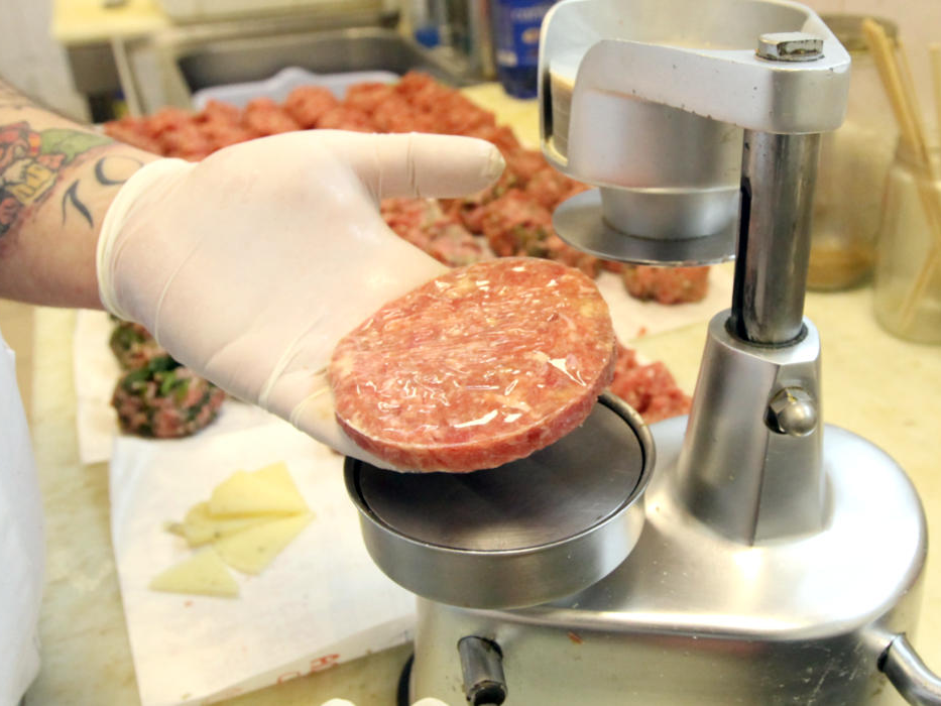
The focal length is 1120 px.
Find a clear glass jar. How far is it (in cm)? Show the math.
Location: (850, 167)
Endpoints: (837, 288), (867, 18)
Span in pixels = sqrt((867 - 837)^2 + (288 - 18)^2) = 272 px
Actual span ≈ 17.9 cm
Depth = focal length * actual span / span in pixels = 1120 * 17.9 / 272 = 73.7 cm
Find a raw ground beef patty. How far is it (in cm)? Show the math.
Location: (476, 365)
Endpoints: (338, 415), (608, 318)
Span in pixels = sqrt((608 - 338)^2 + (415 - 318)^2) = 287 px
Actual span ≈ 10.3 cm
Depth = focal length * actual span / span in pixels = 1120 * 10.3 / 287 = 40.2 cm
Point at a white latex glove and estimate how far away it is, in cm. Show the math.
Location: (277, 254)
Endpoints: (117, 316), (501, 157)
Span in pixels = sqrt((501 - 117)^2 + (316 - 157)^2) = 416 px
Actual span ≈ 18.2 cm
Depth = focal length * actual span / span in pixels = 1120 * 18.2 / 416 = 49.0 cm
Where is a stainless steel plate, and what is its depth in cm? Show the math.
Location: (512, 518)
Endpoints: (371, 552), (644, 485)
Span in pixels = sqrt((644 - 371)^2 + (552 - 485)^2) = 281 px
Actual span ≈ 9.6 cm
Depth = focal length * actual span / span in pixels = 1120 * 9.6 / 281 = 38.3 cm
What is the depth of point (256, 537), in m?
0.591
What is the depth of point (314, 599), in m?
0.551
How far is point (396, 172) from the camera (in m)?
0.489
